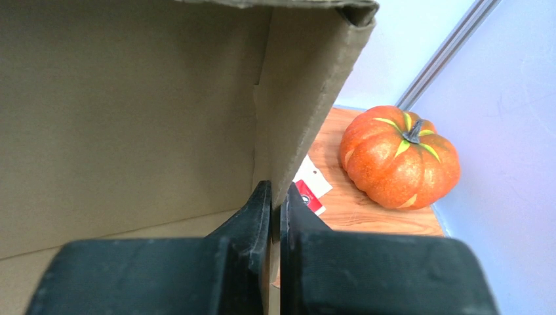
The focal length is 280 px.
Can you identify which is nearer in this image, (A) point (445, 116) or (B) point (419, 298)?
(B) point (419, 298)

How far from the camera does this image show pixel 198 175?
18.9cm

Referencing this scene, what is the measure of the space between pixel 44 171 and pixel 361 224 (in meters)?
0.491

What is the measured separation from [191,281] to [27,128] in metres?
0.150

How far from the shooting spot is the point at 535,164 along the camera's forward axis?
0.487 metres

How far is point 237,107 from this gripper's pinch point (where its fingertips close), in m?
0.050

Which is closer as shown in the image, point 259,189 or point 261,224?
point 261,224

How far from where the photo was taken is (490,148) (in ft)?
1.847

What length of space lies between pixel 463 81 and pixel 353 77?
9.63 inches

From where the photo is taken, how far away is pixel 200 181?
0.193m

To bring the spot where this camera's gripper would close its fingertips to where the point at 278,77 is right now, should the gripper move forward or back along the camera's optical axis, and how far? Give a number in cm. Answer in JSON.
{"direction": "back", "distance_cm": 2.7}

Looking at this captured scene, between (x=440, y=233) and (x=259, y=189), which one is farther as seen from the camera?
(x=440, y=233)

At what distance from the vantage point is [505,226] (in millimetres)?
524

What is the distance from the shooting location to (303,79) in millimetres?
95

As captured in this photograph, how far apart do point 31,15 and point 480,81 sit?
725 millimetres

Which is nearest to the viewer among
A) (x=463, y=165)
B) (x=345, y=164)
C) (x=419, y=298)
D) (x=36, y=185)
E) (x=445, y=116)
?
(x=419, y=298)

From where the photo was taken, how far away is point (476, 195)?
581 millimetres

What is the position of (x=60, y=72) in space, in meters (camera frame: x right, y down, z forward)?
(-0.095, -0.037, 0.124)

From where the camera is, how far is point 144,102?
0.474 feet

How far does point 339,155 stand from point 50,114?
50.5 centimetres

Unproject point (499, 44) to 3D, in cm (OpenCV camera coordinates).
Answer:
(45.1, -22.4, 55.8)

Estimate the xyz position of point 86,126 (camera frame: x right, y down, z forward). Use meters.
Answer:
(-0.097, -0.015, 0.143)

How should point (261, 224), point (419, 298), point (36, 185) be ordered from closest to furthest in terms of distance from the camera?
point (419, 298), point (261, 224), point (36, 185)

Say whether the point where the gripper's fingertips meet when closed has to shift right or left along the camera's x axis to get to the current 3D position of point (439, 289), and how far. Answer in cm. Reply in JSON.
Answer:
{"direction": "right", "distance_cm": 2.4}

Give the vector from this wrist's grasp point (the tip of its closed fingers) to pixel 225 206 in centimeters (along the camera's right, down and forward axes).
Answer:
(-3.3, 2.1, 7.1)

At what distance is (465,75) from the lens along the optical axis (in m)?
0.626

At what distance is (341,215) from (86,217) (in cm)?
43.3
